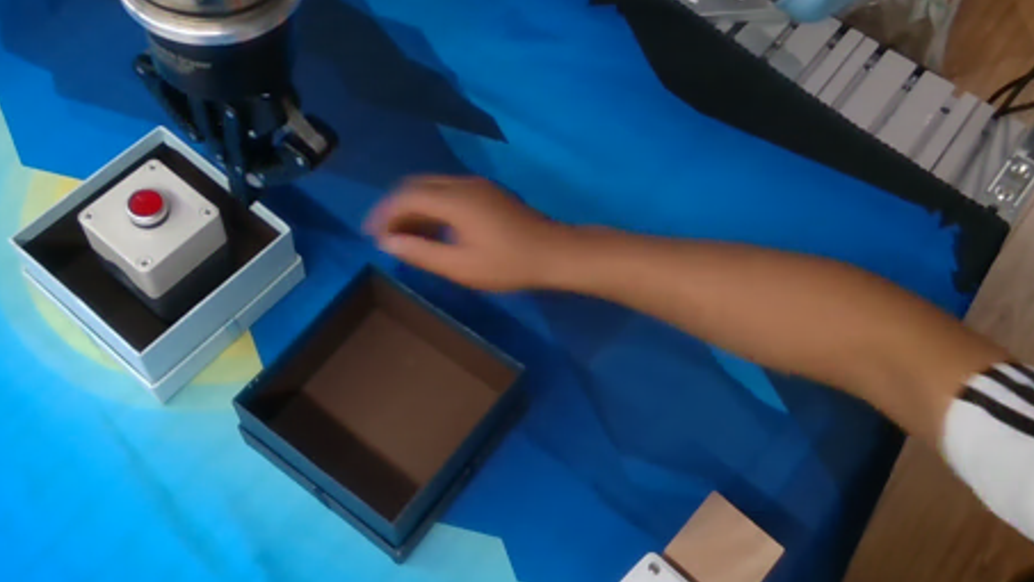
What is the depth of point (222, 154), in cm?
60.5
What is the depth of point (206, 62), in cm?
50.3
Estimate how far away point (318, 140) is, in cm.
55.9
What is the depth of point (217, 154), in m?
0.61
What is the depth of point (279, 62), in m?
0.53
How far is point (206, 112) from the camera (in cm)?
57.4
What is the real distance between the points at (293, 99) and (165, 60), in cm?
7.0
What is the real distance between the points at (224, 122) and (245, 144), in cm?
2.5
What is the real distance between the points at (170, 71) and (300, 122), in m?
0.07
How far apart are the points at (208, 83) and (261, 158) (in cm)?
8.9
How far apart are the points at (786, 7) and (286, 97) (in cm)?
52.6
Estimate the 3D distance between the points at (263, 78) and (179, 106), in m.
0.10
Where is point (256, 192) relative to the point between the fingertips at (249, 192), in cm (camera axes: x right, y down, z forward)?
0.8, 0.1, -2.2
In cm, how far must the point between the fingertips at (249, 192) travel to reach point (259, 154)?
5.4
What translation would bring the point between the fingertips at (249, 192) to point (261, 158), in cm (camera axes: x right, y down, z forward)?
1.7, -1.6, -5.2
